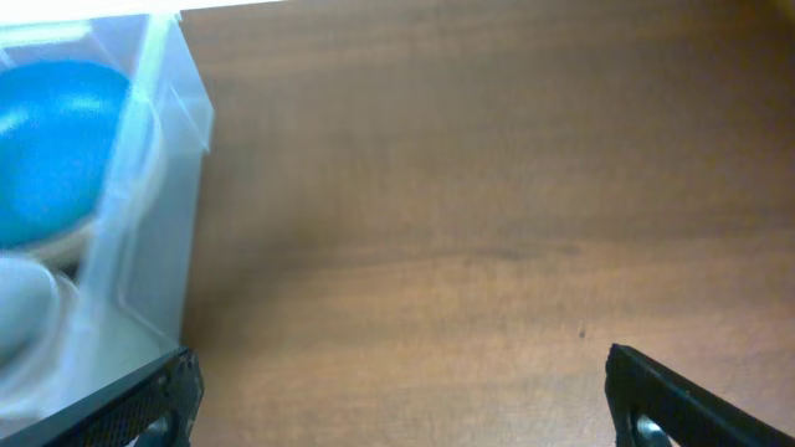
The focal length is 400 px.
How much farther forward along the gripper's pointing direction is the container near (126,314) than the fingertips?
A. 0.131 metres B. 0.207 metres C. 0.083 metres D. 0.327 metres
A
hmm, the container near (126,314)... left of my hand or right?
A. left B. right
A
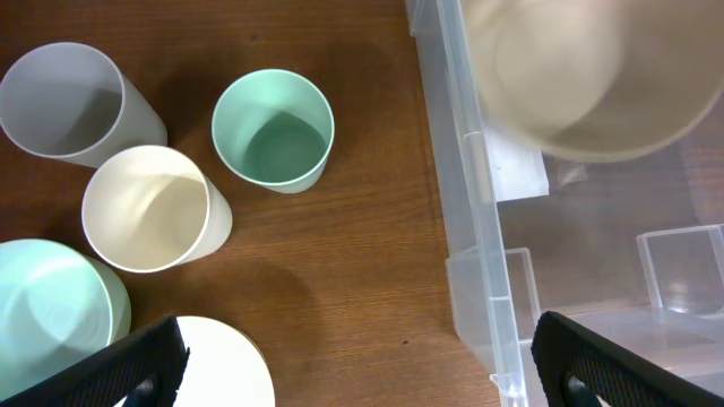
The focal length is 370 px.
How much farther forward along the gripper's pointing direction is the green cup near (273,122) than the fingertips?
A. 0.062 metres B. 0.118 metres C. 0.033 metres D. 0.225 metres
D
hmm, the white cup near (156,210)... left of my hand or right?
A. right B. left
B
